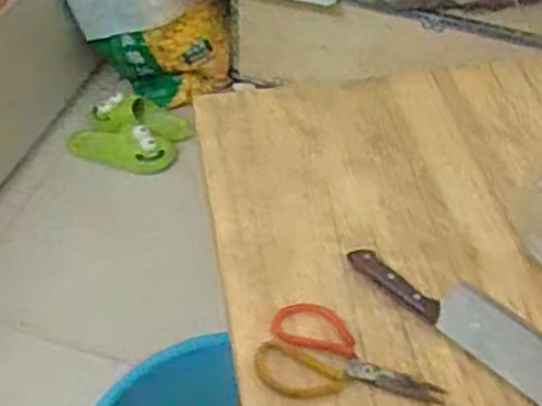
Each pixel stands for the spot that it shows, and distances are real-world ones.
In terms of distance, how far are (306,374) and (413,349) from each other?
12.4 centimetres

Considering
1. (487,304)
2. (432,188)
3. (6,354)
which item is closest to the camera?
(487,304)

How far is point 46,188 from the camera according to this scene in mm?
1626

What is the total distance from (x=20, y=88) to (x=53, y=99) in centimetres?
7.3

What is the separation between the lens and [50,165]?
1.645 metres

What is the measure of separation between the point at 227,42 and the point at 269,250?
2.972ft

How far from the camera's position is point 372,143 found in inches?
40.73

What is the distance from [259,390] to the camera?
2.596 ft

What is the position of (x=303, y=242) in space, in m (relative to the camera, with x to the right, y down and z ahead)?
(0.041, 0.049, 0.927)

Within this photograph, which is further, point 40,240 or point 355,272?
point 40,240

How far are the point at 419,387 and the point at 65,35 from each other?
1.189m

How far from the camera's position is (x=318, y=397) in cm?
78.4

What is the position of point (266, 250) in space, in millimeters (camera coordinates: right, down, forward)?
(-5, 58, 915)

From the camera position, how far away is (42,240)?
1.574 metres

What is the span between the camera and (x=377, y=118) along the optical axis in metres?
1.069

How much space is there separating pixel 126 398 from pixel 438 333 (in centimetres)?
59.8

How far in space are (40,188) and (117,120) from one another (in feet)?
0.761

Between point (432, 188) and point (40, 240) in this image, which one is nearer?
point (432, 188)

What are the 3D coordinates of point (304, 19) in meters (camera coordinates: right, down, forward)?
(0.076, -0.409, 1.658)

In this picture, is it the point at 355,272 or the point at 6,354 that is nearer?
the point at 355,272

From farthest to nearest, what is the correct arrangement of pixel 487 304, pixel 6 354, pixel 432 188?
pixel 6 354, pixel 432 188, pixel 487 304

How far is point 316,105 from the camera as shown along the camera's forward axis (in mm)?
1108

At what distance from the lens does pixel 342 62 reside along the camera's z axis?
68.04 inches
